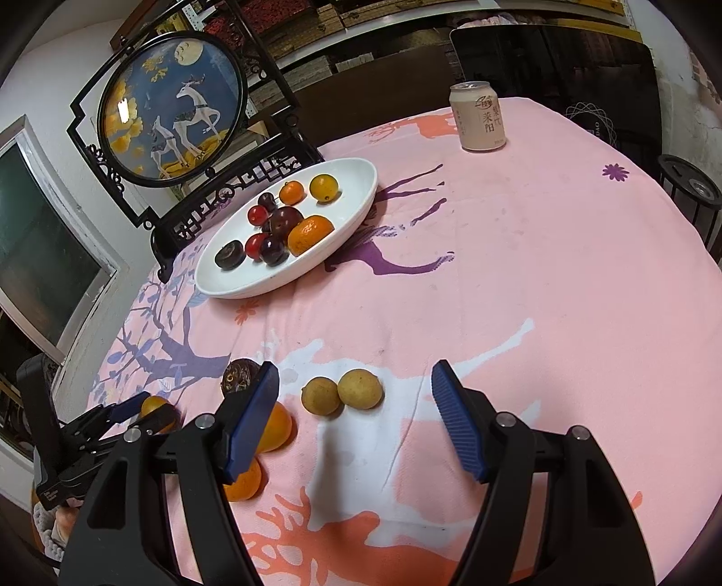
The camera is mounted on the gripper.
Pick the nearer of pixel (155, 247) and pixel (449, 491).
pixel (449, 491)

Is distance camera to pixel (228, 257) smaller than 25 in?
Yes.

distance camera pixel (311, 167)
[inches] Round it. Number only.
15

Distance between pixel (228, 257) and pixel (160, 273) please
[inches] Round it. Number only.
10

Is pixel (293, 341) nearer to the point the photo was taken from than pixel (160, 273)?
Yes.

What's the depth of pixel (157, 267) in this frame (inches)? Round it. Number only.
20

